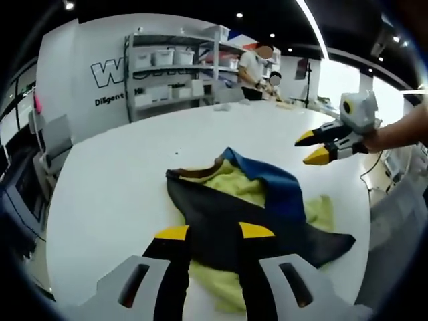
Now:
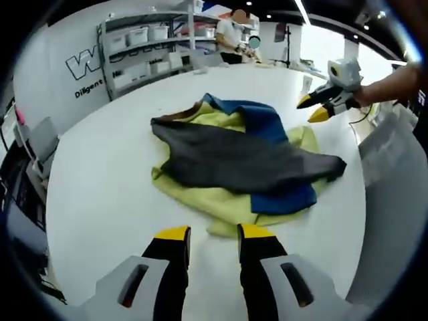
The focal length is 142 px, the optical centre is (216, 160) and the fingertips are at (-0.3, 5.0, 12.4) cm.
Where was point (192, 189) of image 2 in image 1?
[205, 269]
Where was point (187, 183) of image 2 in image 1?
[200, 260]
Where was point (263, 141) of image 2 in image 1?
[281, 220]
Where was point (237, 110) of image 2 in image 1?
[259, 178]
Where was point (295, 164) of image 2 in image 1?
[307, 249]
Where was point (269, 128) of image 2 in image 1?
[289, 203]
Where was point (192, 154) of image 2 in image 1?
[207, 227]
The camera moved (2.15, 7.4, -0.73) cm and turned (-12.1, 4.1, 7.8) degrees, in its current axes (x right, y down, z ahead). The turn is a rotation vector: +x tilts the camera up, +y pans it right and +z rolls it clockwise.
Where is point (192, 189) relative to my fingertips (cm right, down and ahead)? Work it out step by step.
Match in image 1: (205, 269)
Lens distortion: too large to triangulate
Estimated depth ≈ 18.1 cm
Right of the camera = (x − centre x) × depth / focal length = (192 − 216) × 18.1 / 142 = -3.1 cm
Down from the camera = (y − centre y) × depth / focal length = (189 − 160) × 18.1 / 142 = 3.7 cm
From the fingertips = (right, down, depth) − fingertips = (-3.1, 3.7, 18.1) − (-0.3, 5.0, 12.4) = (-2.8, -1.3, 5.7) cm
Between the fingers? no
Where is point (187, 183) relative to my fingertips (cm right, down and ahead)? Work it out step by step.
Match in image 1: (200, 260)
Lens distortion: too large to triangulate
Estimated depth ≈ 18.6 cm
Right of the camera = (x − centre x) × depth / focal length = (187 − 216) × 18.6 / 142 = -3.8 cm
Down from the camera = (y − centre y) × depth / focal length = (183 − 160) × 18.6 / 142 = 3.0 cm
From the fingertips = (right, down, depth) − fingertips = (-3.8, 3.0, 18.6) − (-0.3, 5.0, 12.4) = (-3.5, -2.0, 6.2) cm
Between the fingers? no
